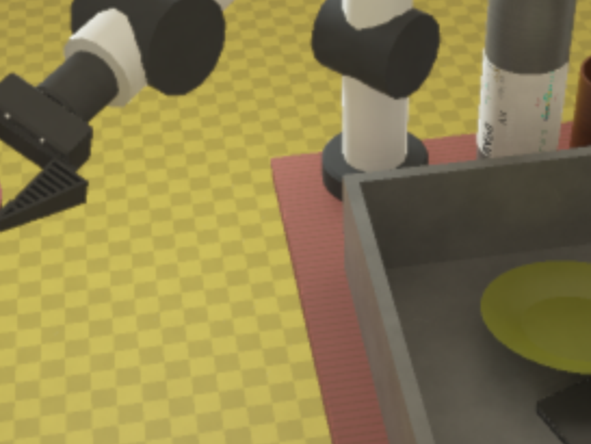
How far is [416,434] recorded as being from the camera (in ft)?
2.998

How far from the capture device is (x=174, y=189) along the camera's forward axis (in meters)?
2.389

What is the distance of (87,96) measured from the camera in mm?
963

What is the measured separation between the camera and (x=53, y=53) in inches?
110.15

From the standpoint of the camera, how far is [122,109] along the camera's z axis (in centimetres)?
261.1

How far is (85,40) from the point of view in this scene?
0.977m
